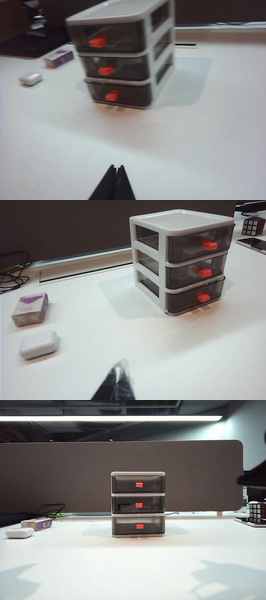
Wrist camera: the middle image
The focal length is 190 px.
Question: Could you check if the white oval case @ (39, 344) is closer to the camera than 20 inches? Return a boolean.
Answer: True

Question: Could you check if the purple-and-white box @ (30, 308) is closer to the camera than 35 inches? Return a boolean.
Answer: True

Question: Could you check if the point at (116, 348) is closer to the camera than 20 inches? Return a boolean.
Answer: True

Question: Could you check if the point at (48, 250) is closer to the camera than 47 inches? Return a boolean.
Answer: True

